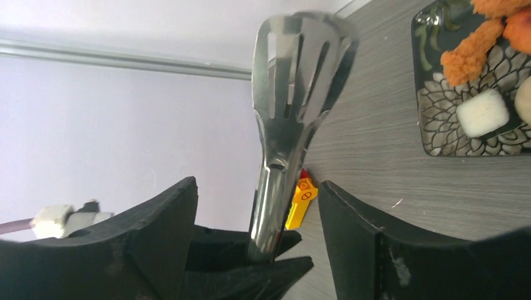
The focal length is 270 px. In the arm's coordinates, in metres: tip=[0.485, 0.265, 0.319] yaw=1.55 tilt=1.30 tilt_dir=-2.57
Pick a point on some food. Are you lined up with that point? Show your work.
Food: at (481, 112)
Spot straight below the gripper: (512, 176)
Offset right in the picture ~ -0.008 m
Offset up in the picture ~ 0.067 m
Picture right, in the arm's axes = (cos(yaw), sin(yaw)) = (cos(1.55), sin(1.55)) = (0.021, 1.000)
Picture up, in the arm's axes = (-sin(yaw), cos(yaw)) = (-1.000, 0.021)
Move = offset right * picture right + offset up * picture up = -0.008 * (0.021, 1.000) + 0.067 * (-1.000, 0.021) = (-0.067, -0.007) m
Target = tip + move = (0.485, 0.265) + (-0.067, -0.007) = (0.418, 0.258) m
Distance to move = sqrt((-0.067)**2 + (-0.007)**2) = 0.067 m
Lined up (within 0.02 m)? 0.067 >= 0.02, so no
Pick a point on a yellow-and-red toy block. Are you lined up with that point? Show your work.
Yellow-and-red toy block: at (305, 195)
Spot straight below the gripper: (512, 176)
Offset right in the picture ~ -0.333 m
Offset up in the picture ~ -0.048 m
Picture right, in the arm's axes = (cos(yaw), sin(yaw)) = (cos(1.55), sin(1.55)) = (0.021, 1.000)
Picture up, in the arm's axes = (-sin(yaw), cos(yaw)) = (-1.000, 0.021)
Move = offset right * picture right + offset up * picture up = -0.333 * (0.021, 1.000) + (-0.048) * (-1.000, 0.021) = (0.041, -0.334) m
Target = tip + move = (0.485, 0.265) + (0.041, -0.334) = (0.526, -0.069) m
Distance to move = sqrt(0.041**2 + (-0.334)**2) = 0.337 m
Lined up (within 0.02 m)? 0.337 >= 0.02, so no
